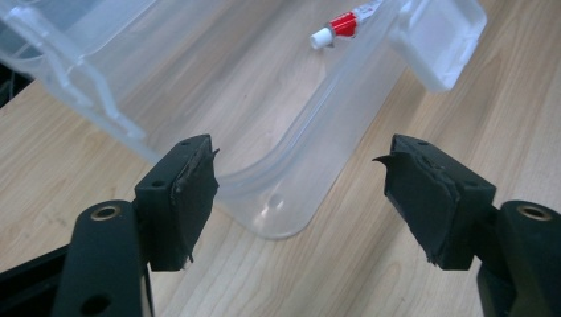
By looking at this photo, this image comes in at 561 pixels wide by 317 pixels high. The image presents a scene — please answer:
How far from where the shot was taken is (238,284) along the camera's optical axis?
0.191 m

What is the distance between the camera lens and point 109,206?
0.242 ft

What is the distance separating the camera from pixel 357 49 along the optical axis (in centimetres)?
27.2

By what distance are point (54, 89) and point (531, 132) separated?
0.479 m

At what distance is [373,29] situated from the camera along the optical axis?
28.0 centimetres

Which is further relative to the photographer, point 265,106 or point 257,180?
point 265,106

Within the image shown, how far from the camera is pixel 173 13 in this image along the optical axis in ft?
1.199

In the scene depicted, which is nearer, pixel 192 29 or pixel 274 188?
pixel 274 188

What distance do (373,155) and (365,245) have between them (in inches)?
2.67

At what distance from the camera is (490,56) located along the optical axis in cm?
23.8

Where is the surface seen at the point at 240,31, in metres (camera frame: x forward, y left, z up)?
(0.320, 0.045, 0.143)

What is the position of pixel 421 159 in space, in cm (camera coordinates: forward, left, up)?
(8.9, -4.4, 0.0)

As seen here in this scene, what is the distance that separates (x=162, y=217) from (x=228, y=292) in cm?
13.8

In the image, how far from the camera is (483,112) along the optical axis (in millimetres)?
214

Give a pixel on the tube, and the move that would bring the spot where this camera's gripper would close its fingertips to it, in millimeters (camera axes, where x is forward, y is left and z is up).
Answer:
(344, 23), offset (149, -48, 126)

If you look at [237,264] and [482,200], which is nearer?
[482,200]

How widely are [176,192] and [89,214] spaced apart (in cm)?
2.1

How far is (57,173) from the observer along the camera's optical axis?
0.917 ft
